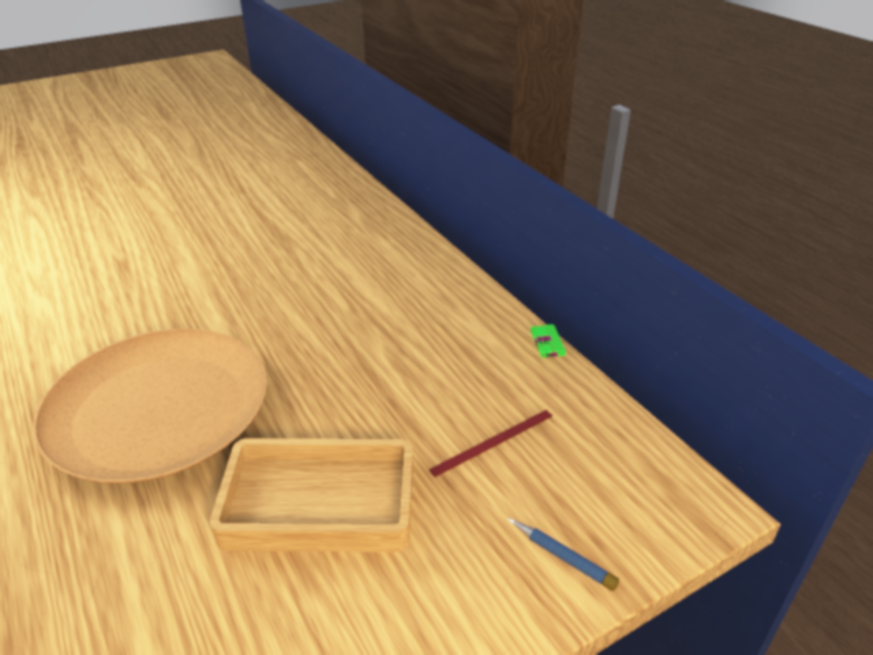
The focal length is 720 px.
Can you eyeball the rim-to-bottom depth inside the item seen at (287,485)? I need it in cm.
roughly 2 cm
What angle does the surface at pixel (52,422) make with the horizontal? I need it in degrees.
roughly 32°
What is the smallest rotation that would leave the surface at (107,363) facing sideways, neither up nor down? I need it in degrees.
roughly 59°
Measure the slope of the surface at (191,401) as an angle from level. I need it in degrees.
roughly 0°
